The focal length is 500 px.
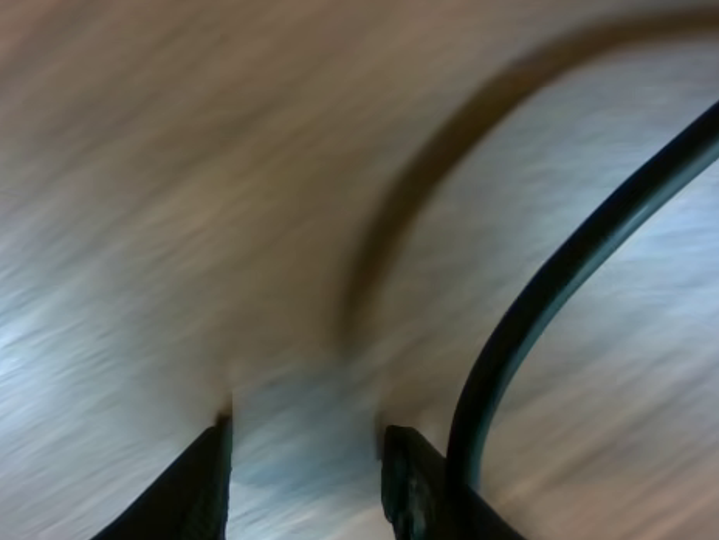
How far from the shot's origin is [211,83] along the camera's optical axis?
0.08 meters

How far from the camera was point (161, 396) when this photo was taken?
0.297 ft

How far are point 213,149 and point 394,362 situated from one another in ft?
0.17

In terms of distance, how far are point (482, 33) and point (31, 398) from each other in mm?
101

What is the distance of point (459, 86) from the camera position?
8.4 centimetres

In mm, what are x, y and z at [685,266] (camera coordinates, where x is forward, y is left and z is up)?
(102, -62, 1)

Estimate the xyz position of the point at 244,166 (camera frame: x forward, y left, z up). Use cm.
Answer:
(8.1, 1.9, 1.7)

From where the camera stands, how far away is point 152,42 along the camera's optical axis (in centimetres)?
7.4

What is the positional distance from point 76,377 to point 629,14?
114mm

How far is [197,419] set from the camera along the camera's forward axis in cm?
9.3

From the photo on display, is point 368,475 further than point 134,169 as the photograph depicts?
Yes

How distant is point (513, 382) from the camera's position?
10.3 centimetres

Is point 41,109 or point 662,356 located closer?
point 41,109

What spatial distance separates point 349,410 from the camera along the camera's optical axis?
3.86 inches

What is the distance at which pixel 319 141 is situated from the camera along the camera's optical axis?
0.271 feet

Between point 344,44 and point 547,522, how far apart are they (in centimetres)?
10.7

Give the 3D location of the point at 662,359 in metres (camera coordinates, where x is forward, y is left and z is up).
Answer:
(0.107, -0.061, -0.018)

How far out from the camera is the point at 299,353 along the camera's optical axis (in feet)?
0.30

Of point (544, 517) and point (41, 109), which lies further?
point (544, 517)

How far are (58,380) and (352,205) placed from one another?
62mm
